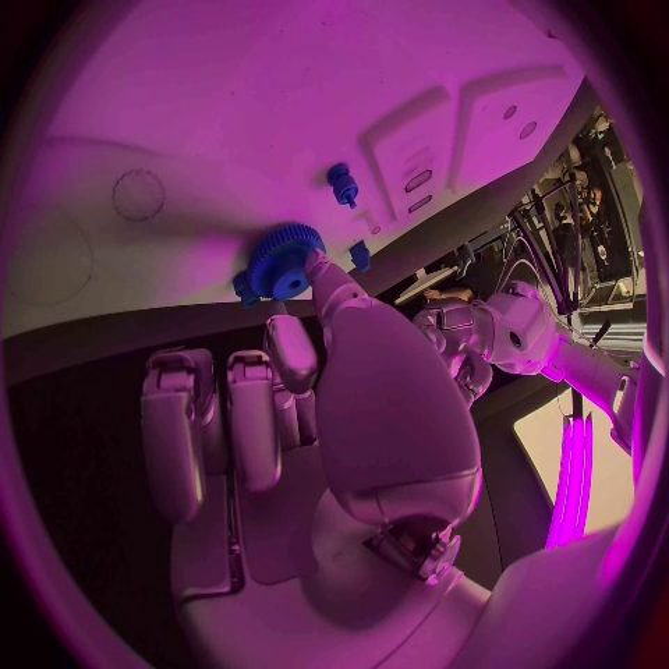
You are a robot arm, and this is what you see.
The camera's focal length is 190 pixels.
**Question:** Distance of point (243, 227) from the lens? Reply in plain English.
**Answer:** I'd say 10 cm.

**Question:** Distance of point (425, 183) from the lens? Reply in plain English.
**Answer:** I'd say 12 cm.

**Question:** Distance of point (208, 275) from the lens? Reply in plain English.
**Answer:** I'd say 12 cm.

